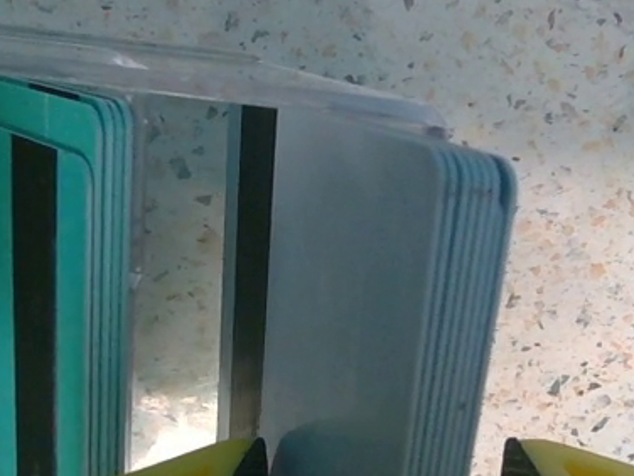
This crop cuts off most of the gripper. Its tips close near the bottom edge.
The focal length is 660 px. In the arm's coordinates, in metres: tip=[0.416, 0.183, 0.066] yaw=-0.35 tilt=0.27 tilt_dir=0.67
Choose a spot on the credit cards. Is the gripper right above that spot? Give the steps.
Credit cards: at (341, 321)
Going straight down, the gripper lands at: (386, 471)
Gap right in the image: about -0.007 m
Gap up in the image: about 0.027 m
Image right, in the arm's axes = (cos(yaw), sin(yaw)) = (cos(-0.35), sin(-0.35)) = (0.939, -0.343)
Image up, in the arm's axes = (-sin(yaw), cos(yaw)) = (0.343, 0.939)
Move = gap right * image right + gap up * image up = -0.007 * (0.939, -0.343) + 0.027 * (0.343, 0.939) = (0.003, 0.028) m
Goal = tip + move = (0.416, 0.183) + (0.003, 0.028) = (0.419, 0.211) m
Distance to move = sqrt(0.003^2 + 0.028^2) = 0.028 m
Lined up (within 0.02 m)? 0.028 >= 0.02, so no
